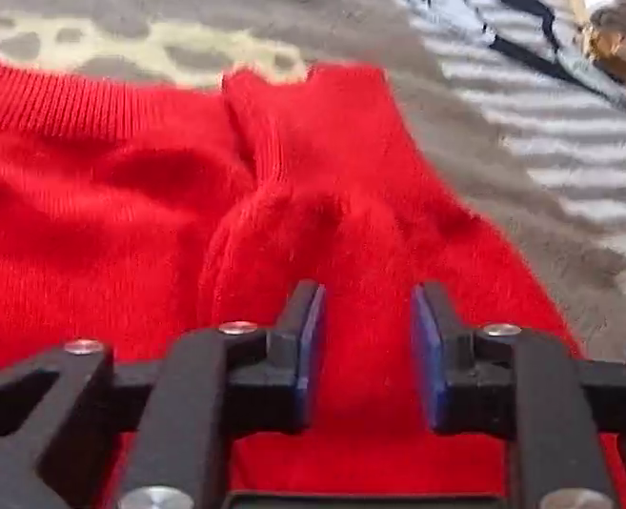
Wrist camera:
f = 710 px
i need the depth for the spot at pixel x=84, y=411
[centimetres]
Approx. 8.5 cm

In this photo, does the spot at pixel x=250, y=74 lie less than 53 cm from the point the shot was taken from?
Yep

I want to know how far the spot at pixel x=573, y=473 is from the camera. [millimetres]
Approx. 68 mm

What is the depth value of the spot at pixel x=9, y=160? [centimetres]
Approx. 20.4 cm

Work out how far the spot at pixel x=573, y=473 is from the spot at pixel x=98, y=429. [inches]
Approx. 2.3 in

